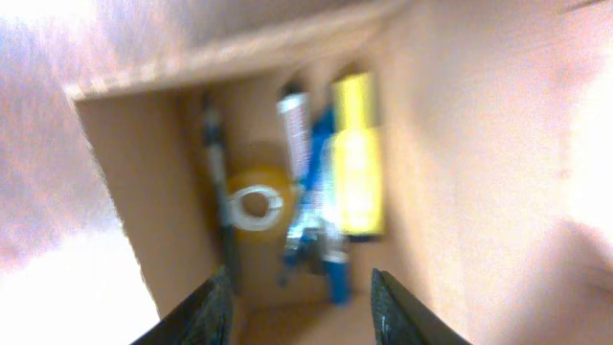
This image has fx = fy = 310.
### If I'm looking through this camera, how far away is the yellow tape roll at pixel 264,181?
Around 223 millimetres

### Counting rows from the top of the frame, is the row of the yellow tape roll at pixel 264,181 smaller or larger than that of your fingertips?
Smaller

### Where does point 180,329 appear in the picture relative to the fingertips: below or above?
Below

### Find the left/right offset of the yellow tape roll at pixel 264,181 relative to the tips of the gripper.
Left 29 millimetres

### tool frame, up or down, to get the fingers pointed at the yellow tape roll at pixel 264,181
Down

